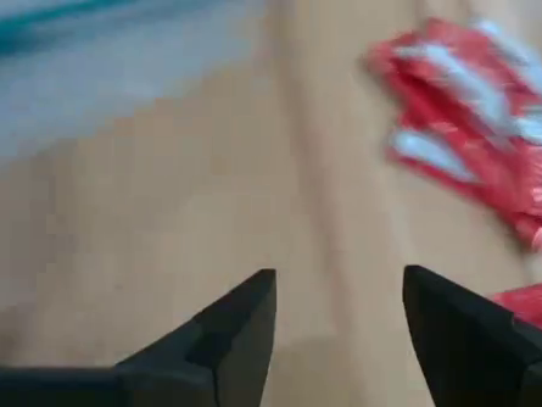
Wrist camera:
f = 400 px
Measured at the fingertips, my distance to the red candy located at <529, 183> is 189 mm.
